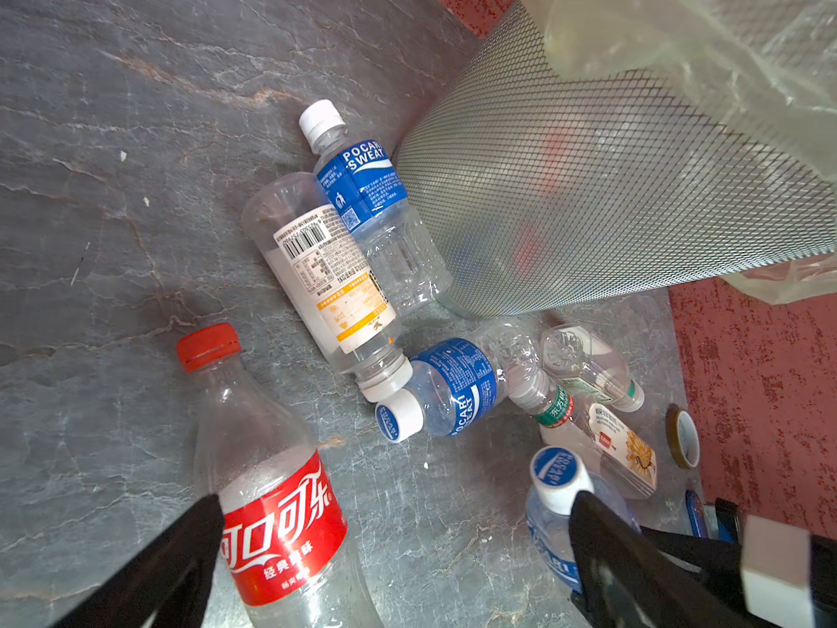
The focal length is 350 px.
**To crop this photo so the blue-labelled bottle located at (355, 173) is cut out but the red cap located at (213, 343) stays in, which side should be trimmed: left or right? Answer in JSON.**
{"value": "right"}

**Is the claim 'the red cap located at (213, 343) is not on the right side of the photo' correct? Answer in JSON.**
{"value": "yes"}

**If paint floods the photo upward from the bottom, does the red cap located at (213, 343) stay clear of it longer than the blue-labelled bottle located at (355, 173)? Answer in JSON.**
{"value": "no"}

